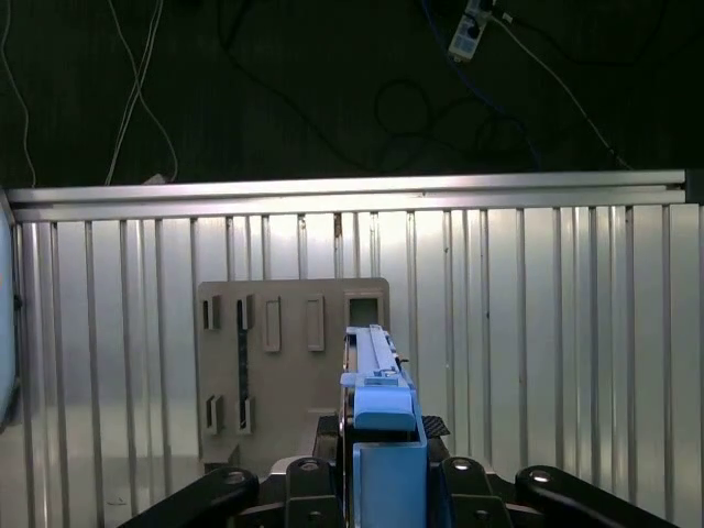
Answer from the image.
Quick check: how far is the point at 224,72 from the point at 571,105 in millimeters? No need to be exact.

1046

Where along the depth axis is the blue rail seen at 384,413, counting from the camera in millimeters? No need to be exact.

126

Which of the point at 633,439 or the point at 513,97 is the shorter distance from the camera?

point at 633,439

